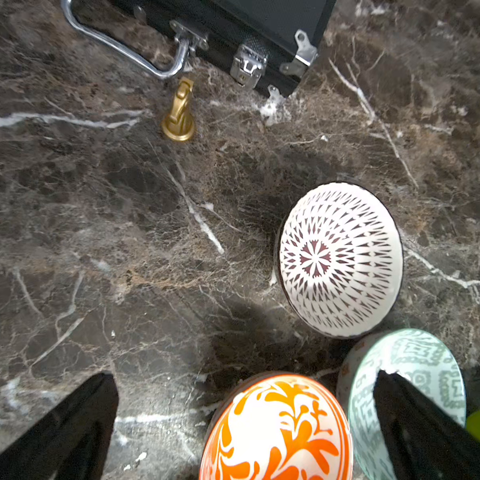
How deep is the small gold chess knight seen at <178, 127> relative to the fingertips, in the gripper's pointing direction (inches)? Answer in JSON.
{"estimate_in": 6.7}
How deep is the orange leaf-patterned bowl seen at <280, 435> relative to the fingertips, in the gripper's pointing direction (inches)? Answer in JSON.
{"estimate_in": 2.2}
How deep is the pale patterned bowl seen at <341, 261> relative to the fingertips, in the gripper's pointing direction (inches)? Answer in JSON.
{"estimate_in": 5.5}
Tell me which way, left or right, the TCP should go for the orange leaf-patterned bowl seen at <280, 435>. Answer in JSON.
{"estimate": "right"}
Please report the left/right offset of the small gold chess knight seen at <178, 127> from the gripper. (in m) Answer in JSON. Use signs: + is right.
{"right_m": -0.054}
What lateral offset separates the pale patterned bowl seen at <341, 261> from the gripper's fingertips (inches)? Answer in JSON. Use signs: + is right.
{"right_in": 3.4}
